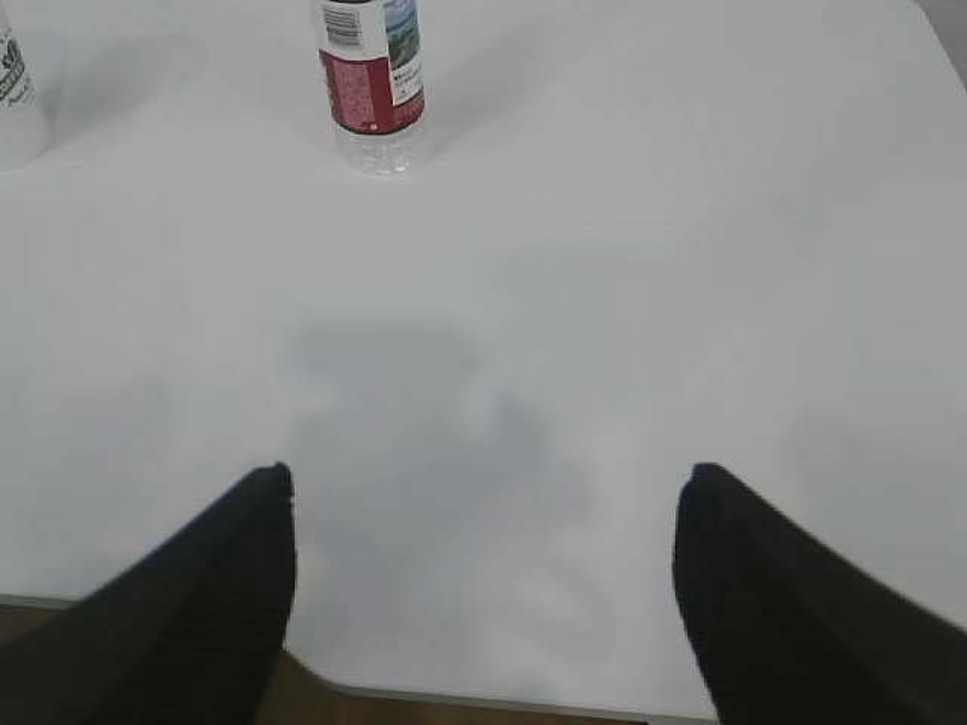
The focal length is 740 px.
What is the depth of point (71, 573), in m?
0.339
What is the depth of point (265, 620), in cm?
10.0
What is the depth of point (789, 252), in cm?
46.0
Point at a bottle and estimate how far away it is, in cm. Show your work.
Pixel: (370, 59)
Edges: (328, 88), (421, 81)
Apparent size = sqrt((421 - 328)^2 + (88 - 81)^2) = 93 px
Actual size ≈ 5.8 cm
Distance = focal length * actual size / apparent size = 740 * 5.8 / 93 = 46.2 cm
